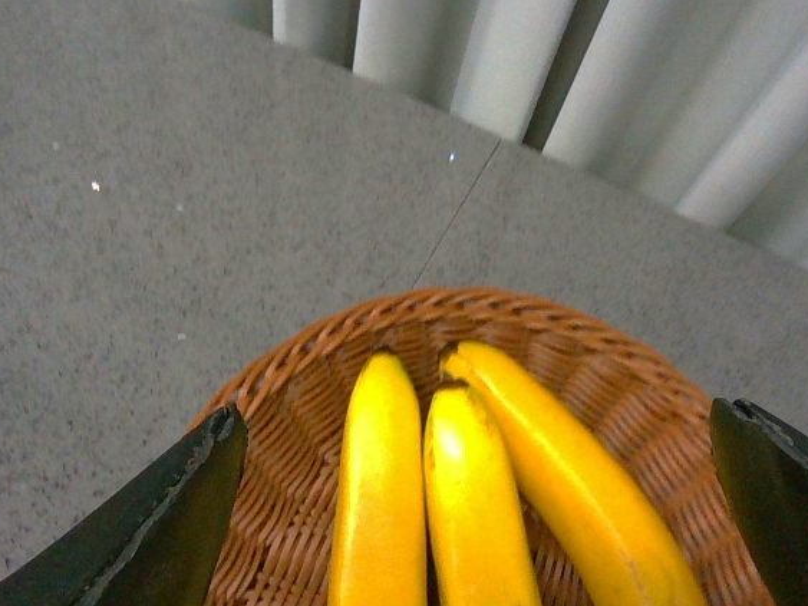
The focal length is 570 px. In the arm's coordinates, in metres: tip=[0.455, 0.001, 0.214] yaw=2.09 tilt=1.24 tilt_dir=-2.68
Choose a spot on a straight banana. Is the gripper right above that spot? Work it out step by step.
Straight banana: pixel (488, 583)
Spot straight below the gripper: (372, 591)
Offset right in the image ≈ 0.039 m
Offset up in the image ≈ 0.003 m
Image right, in the arm's axes = (cos(yaw), sin(yaw)) = (cos(2.09), sin(2.09)) = (-0.496, 0.868)
Image up, in the arm's axes = (-sin(yaw), cos(yaw)) = (-0.868, -0.496)
Move = offset right × image right + offset up × image up = 0.039 × (-0.496, 0.868) + 0.003 × (-0.868, -0.496) = (-0.022, 0.032) m
New position = tip + move = (0.455, 0.001) + (-0.022, 0.032) = (0.433, 0.033) m
Length of the move = √((-0.022)² + 0.032²) = 0.039 m
Lined up (within 0.02 m)? 0.039 ≥ 0.02, so no
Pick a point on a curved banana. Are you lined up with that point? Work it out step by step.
Curved banana: pixel (629, 559)
Spot straight below the gripper: (372, 591)
Offset right in the image ≈ 0.105 m
Offset up in the image ≈ 0.020 m
Image right, in the arm's axes = (cos(yaw), sin(yaw)) = (cos(2.09), sin(2.09)) = (-0.496, 0.868)
Image up, in the arm's axes = (-sin(yaw), cos(yaw)) = (-0.868, -0.496)
Move = offset right × image right + offset up × image up = 0.105 × (-0.496, 0.868) + 0.020 × (-0.868, -0.496) = (-0.069, 0.081) m
New position = tip + move = (0.455, 0.001) + (-0.069, 0.081) = (0.386, 0.082) m
Length of the move = √((-0.069)² + 0.081²) = 0.106 m
Lined up (within 0.02 m)? 0.106 ≥ 0.02, so no
